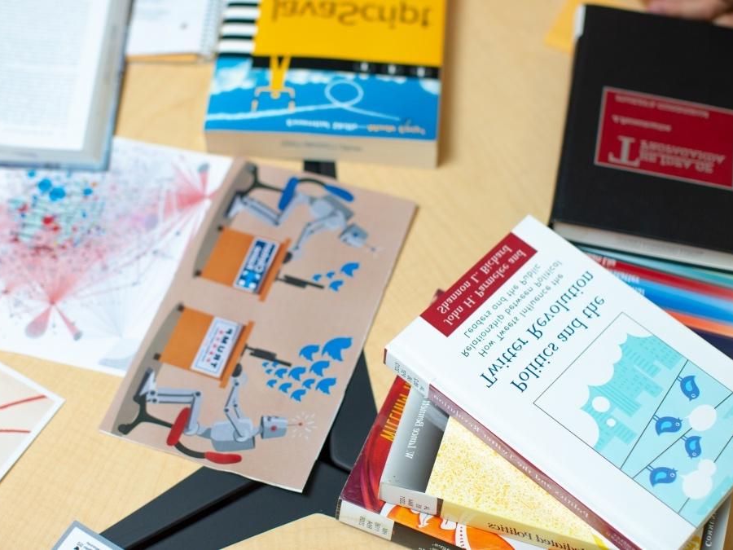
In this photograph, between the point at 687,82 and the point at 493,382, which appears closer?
the point at 493,382

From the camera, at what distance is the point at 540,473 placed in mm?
614

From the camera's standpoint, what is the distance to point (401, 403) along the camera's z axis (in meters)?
0.70

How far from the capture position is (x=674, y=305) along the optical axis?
754mm

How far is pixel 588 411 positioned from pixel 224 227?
0.40m

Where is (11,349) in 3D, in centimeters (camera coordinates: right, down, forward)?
(-34, 7, 75)

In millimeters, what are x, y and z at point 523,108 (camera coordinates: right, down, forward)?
(179, -191, 913)

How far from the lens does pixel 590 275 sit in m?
0.69

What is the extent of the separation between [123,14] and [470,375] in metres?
0.62

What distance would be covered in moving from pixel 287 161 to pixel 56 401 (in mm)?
348

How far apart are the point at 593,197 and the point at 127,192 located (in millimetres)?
482

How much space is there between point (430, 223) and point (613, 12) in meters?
0.31

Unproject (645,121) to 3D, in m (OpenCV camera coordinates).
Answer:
(0.28, -0.16, 0.81)

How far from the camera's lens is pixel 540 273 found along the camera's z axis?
2.25 feet

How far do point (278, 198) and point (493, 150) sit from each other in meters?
0.25

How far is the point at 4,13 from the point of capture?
34.8 inches

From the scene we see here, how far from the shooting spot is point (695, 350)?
66 centimetres

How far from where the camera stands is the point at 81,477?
0.69 m

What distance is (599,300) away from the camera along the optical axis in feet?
2.22

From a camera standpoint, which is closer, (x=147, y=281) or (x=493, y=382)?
(x=493, y=382)

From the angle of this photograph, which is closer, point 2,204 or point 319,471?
point 319,471
